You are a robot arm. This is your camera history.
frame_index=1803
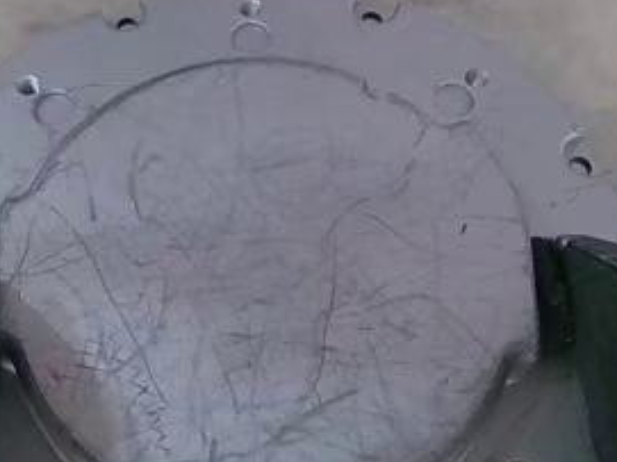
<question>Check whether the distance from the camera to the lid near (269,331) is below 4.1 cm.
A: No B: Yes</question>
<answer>A</answer>
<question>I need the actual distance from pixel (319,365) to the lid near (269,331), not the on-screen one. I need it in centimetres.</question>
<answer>0.6 cm</answer>
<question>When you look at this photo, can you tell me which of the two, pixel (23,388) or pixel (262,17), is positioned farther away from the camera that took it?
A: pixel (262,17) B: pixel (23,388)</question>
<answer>A</answer>
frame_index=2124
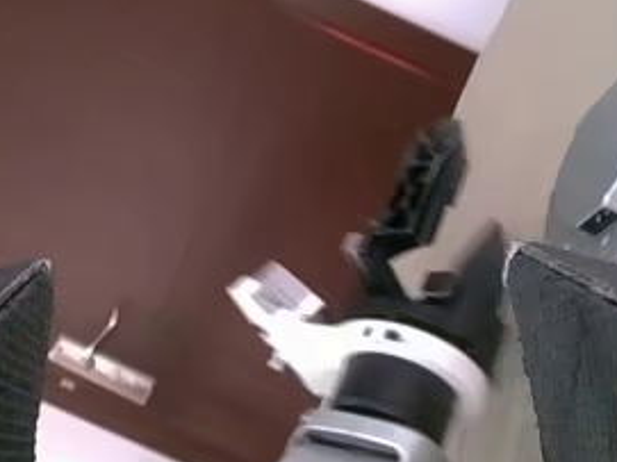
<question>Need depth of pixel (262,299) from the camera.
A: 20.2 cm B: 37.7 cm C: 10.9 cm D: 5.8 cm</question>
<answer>B</answer>
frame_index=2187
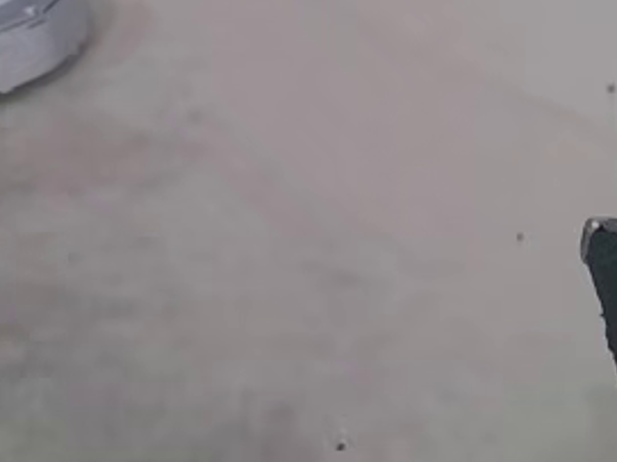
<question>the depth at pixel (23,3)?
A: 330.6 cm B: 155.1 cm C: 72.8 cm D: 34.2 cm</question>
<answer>D</answer>
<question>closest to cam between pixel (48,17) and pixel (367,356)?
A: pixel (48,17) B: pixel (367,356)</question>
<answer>B</answer>
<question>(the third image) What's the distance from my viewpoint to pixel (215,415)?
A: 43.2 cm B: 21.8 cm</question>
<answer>B</answer>
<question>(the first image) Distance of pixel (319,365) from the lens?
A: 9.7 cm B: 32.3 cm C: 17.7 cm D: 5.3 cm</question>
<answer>A</answer>
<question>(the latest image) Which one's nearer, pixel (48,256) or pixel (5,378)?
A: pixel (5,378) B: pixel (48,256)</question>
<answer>A</answer>
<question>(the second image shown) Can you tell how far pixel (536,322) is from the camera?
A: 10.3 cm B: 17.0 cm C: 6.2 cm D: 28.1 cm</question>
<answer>A</answer>
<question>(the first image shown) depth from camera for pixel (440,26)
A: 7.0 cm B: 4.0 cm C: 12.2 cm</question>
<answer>C</answer>
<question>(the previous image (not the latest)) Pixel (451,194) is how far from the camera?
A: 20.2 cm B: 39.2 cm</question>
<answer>B</answer>
